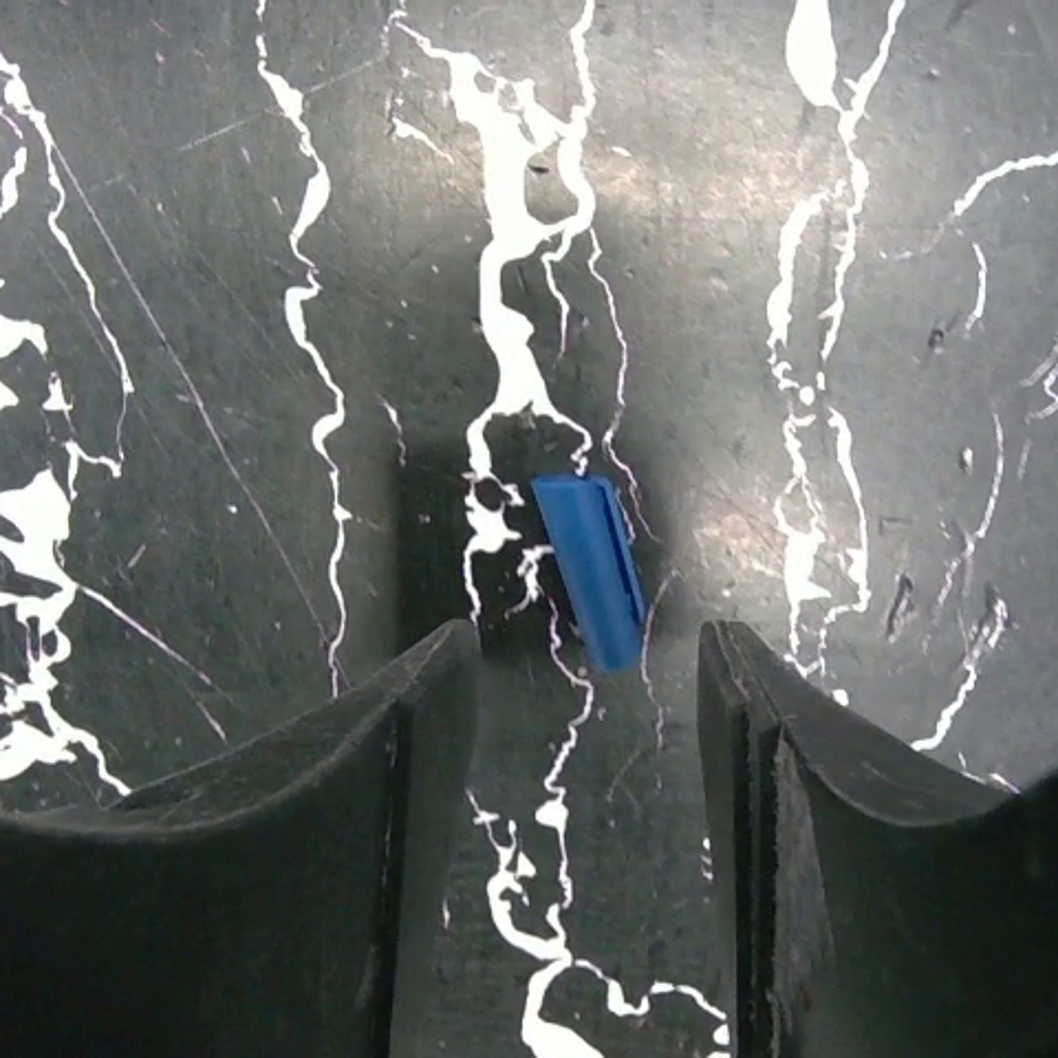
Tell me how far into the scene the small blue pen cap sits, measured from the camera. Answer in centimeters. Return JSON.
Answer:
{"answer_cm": 16.3}
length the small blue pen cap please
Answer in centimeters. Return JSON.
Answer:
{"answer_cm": 4.1}
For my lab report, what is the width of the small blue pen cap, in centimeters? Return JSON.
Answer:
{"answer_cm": 1.5}
